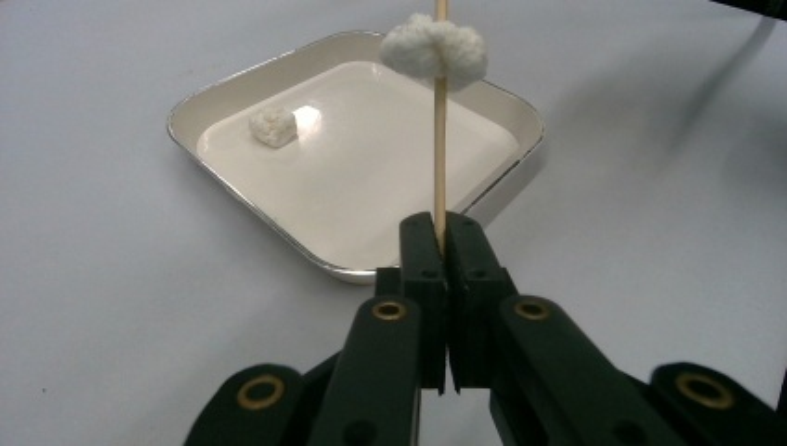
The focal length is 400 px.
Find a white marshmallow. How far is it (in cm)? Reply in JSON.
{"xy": [271, 123], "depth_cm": 20.4}
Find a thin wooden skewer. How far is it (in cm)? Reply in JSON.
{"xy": [440, 84], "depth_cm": 10.4}
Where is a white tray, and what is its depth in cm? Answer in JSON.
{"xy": [331, 188], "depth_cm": 19.3}
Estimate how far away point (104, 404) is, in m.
0.13
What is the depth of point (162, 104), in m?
0.23
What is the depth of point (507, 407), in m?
0.07
